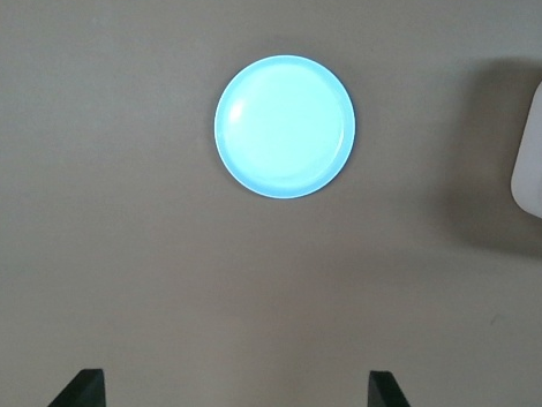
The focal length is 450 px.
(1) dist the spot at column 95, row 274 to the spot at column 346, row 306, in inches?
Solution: 14.7 inches
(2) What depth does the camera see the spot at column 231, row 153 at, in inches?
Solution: Its depth is about 24.1 inches.
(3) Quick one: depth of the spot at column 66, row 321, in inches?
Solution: 26.2 inches.
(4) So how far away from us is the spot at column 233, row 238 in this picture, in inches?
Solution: 25.2 inches.
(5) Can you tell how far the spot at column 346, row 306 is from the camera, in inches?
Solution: About 25.6 inches from the camera.
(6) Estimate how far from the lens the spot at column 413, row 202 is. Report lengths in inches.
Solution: 24.7 inches, roughly.
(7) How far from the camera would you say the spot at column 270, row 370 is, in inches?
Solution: Around 26.3 inches.
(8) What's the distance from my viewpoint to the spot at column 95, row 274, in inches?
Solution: It's roughly 25.7 inches from the lens.
